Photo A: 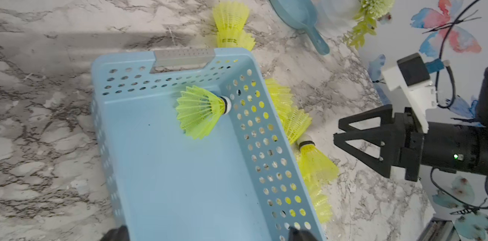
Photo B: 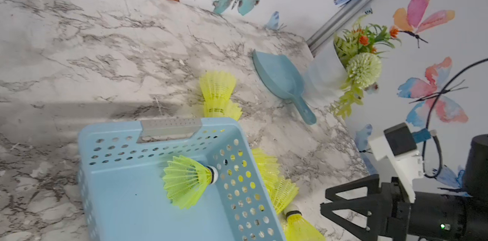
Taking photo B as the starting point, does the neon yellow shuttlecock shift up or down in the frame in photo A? up
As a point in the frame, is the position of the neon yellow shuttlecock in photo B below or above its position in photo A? below
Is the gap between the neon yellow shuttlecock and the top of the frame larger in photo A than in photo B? no
